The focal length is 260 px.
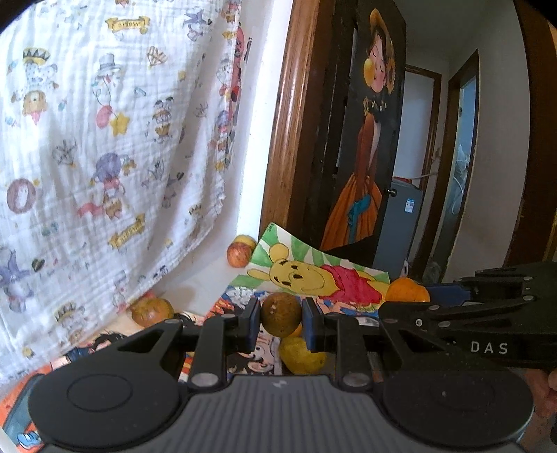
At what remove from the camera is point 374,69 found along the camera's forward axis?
0.953 metres

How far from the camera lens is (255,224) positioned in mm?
731

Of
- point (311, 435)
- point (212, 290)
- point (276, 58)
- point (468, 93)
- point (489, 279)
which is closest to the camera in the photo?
point (311, 435)

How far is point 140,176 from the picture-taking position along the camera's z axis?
0.310m

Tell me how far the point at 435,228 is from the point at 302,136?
6.781ft

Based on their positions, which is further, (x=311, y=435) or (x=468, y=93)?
(x=468, y=93)

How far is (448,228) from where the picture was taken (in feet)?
6.642

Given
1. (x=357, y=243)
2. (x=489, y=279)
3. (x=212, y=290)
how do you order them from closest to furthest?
1. (x=489, y=279)
2. (x=212, y=290)
3. (x=357, y=243)

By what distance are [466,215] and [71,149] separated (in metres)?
1.809

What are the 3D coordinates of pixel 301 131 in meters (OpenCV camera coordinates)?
(0.054, -0.289, 0.634)

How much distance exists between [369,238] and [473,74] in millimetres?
1598

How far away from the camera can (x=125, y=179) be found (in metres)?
0.287

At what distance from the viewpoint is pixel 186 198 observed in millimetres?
449

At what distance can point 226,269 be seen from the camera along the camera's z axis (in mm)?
621

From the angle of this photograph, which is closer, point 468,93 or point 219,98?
point 219,98

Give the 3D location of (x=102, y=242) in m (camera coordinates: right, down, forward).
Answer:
(-0.229, 0.000, 0.273)

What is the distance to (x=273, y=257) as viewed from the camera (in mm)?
686

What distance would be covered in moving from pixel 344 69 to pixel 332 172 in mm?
411

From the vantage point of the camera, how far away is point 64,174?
197 mm

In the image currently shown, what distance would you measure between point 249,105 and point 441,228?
2.217 meters

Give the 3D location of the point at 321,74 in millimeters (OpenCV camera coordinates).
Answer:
(126, -524, 680)

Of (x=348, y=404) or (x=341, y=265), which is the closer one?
(x=348, y=404)

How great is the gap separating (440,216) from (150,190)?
2.456 meters
